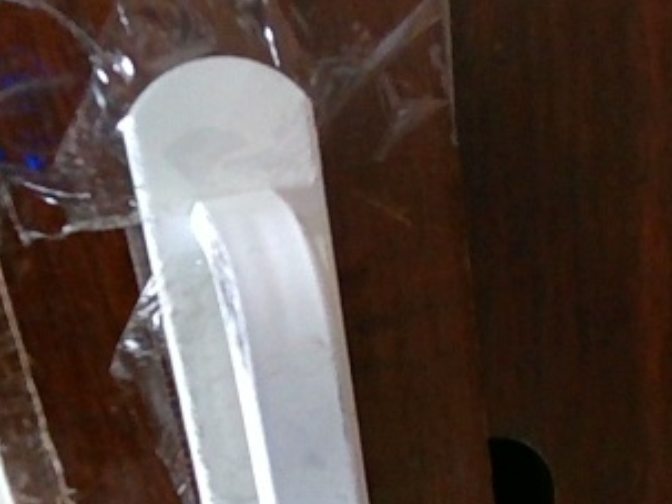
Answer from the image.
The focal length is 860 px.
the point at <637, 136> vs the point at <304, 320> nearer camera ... the point at <304, 320>
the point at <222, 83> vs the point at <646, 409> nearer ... the point at <222, 83>
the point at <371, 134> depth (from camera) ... 16 centimeters
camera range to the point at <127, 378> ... 17 centimeters
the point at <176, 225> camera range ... 15 centimeters
